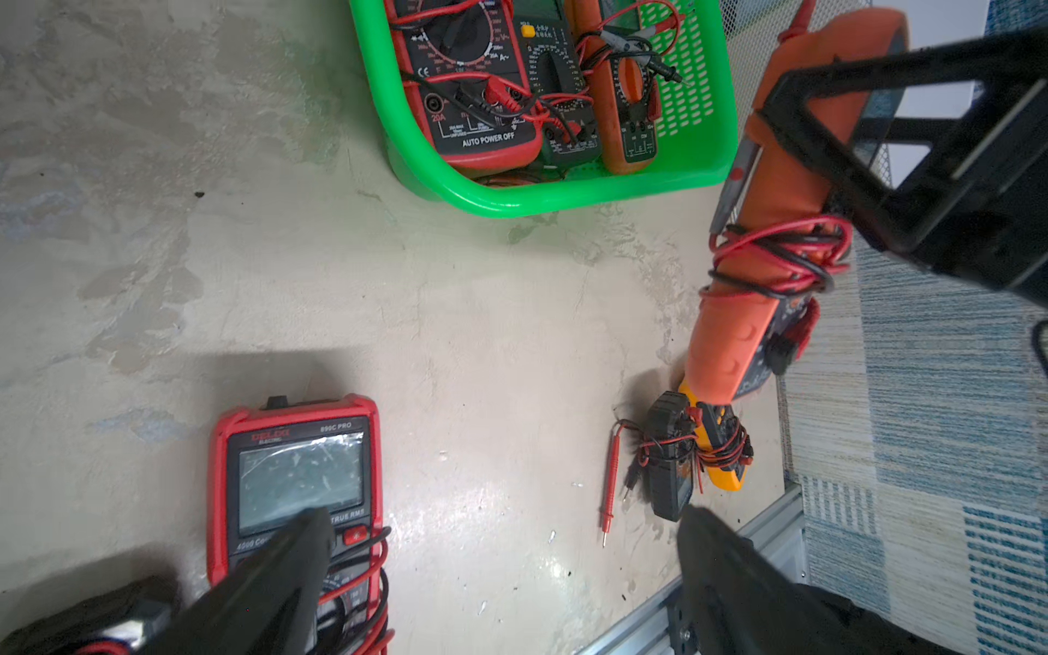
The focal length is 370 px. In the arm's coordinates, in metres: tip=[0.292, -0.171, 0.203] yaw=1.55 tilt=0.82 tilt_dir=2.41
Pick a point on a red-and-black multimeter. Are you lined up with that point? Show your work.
Red-and-black multimeter: pixel (296, 458)
Spot straight below the gripper: (366, 439)
Gap right in the image ≈ -0.034 m
Gap up in the image ≈ -0.005 m
Image right, in the arm's axes = (cos(yaw), sin(yaw)) = (cos(1.55), sin(1.55)) = (0.021, 1.000)
Image up, in the arm's axes = (-sin(yaw), cos(yaw)) = (-1.000, 0.021)
Move = gap right × image right + gap up × image up = -0.034 × (0.021, 1.000) + (-0.005) × (-1.000, 0.021) = (0.004, -0.034) m
New position = tip + move = (0.292, -0.171) + (0.004, -0.034) = (0.296, -0.205) m
Length of the move = √(0.004² + (-0.034)²) = 0.034 m
Lined up (within 0.02 m)? 0.034 ≥ 0.02, so no
